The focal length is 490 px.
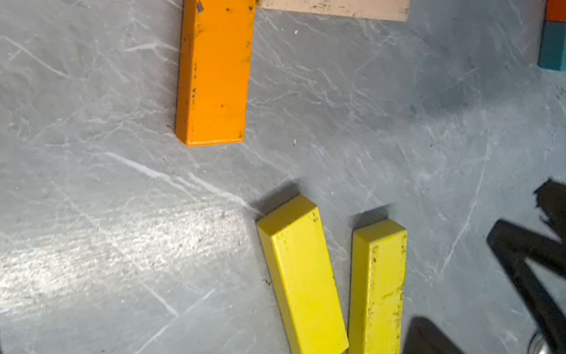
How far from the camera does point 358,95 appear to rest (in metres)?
0.27

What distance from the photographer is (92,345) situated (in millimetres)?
226

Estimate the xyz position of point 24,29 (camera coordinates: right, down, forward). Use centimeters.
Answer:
(-9.5, -5.0, 16.3)

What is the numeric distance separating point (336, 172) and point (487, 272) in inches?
6.86

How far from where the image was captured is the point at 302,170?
0.26 metres

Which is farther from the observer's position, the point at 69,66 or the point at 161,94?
the point at 161,94

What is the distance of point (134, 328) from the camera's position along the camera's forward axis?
0.24 meters

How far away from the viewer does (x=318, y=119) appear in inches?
10.19

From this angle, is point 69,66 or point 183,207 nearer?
point 69,66

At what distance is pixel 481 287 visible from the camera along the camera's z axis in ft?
1.30

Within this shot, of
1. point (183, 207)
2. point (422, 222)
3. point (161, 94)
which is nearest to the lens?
point (161, 94)

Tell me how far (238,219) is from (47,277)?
91 millimetres

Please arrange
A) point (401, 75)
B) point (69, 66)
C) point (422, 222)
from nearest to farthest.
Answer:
point (69, 66), point (401, 75), point (422, 222)

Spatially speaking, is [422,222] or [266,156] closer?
[266,156]

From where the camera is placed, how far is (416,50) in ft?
0.93

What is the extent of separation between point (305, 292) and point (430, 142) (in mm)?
116

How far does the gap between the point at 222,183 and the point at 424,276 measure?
0.571 ft

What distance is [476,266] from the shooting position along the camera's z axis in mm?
386

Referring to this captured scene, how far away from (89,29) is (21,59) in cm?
2.7

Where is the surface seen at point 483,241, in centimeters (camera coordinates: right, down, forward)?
(13.4, 3.7, 38.2)

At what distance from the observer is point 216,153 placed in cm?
23.0

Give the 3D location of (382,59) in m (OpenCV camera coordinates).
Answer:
(0.052, -0.061, 0.272)

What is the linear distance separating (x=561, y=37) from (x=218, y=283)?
26.4cm
